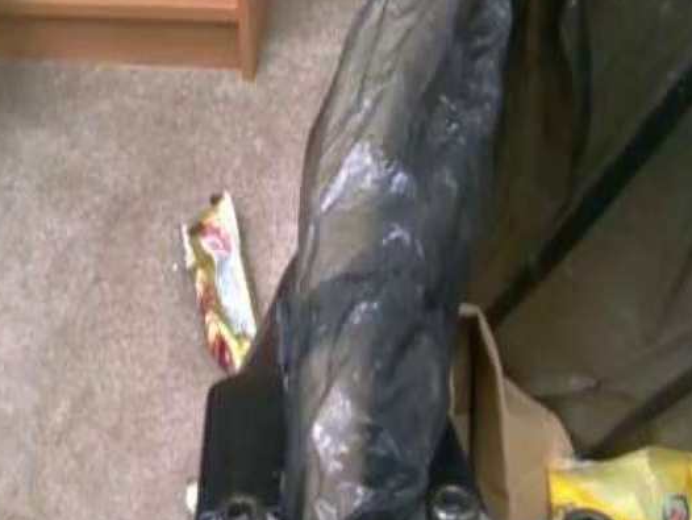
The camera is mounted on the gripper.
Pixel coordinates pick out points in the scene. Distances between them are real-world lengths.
The segment joining point (42, 315) and point (212, 348) has a length of one hundred eighty-eight millimetres.
The segment joining point (95, 123) and point (129, 191) has a length of one hundred five millimetres.
The segment joining point (67, 128) and point (58, 29) has a length of one hundred four millimetres.
Measured from the camera, point (58, 29) is seven hundred eighty-five millimetres away.
Between point (42, 315) and point (95, 123), the greater distance from the camera belongs to point (95, 123).
The distance between the lens and point (212, 348) is five hundred seventy-nine millimetres.
Seen from the camera, point (299, 107) lies at a depth of seven hundred sixty-four millimetres.
